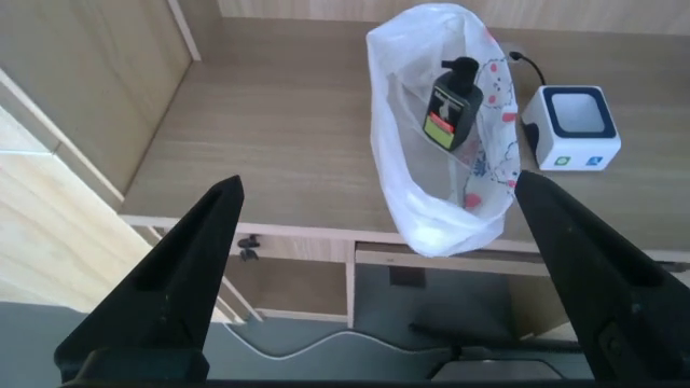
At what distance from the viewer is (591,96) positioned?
0.48m

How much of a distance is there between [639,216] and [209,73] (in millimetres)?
665

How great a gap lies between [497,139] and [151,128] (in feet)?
1.58

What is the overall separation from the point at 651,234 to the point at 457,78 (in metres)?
0.31

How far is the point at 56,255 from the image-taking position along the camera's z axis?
63.5 centimetres

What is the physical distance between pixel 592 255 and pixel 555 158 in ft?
1.45

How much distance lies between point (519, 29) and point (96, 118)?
2.317 ft

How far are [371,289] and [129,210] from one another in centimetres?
78.7

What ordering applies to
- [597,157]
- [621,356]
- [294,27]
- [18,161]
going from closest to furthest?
1. [621,356]
2. [18,161]
3. [597,157]
4. [294,27]

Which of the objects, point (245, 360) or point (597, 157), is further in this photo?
point (245, 360)

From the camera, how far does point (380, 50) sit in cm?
49.8

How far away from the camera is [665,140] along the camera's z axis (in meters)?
0.52

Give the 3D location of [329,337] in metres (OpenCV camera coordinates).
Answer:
(-0.037, 0.395, 1.031)

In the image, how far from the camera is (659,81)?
0.59 metres

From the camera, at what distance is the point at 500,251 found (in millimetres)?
523

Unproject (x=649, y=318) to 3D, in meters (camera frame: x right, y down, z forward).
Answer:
(0.063, 0.024, 0.072)

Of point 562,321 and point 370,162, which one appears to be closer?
point 370,162

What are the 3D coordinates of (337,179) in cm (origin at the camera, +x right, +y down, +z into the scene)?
(-0.6, -2.9, 48.1)

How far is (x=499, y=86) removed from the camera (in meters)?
0.47

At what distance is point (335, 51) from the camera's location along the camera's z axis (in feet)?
2.08

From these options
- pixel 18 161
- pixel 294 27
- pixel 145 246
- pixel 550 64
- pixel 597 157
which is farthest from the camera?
pixel 294 27

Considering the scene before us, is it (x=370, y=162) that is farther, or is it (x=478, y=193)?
(x=370, y=162)

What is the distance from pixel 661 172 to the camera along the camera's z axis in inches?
19.24
